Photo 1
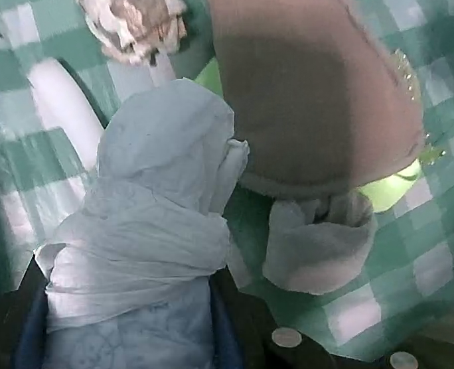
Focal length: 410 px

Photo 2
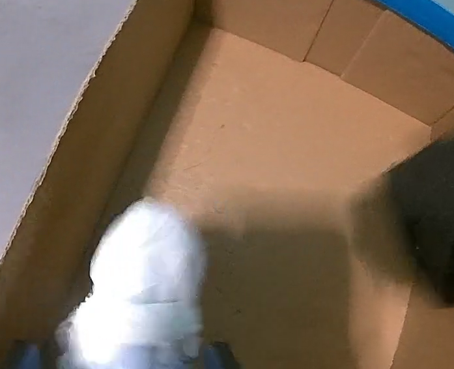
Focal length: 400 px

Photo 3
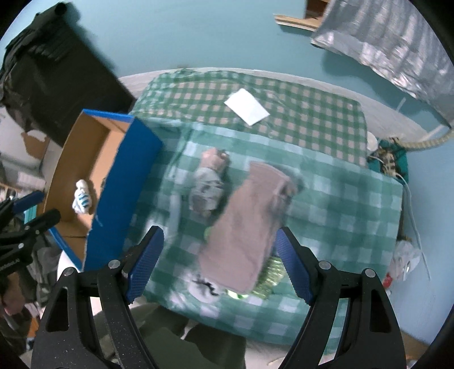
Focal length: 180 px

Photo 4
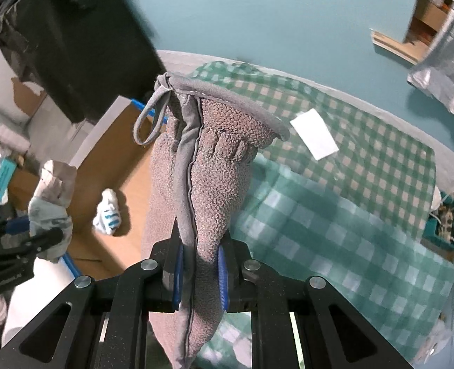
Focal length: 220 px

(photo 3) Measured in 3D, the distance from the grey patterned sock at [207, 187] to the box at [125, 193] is 0.159 meters.
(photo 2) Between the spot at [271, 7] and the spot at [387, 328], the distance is 0.232 meters.
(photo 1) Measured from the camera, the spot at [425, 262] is 0.249 meters away.
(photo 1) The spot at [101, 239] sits 0.088 meters from the camera.
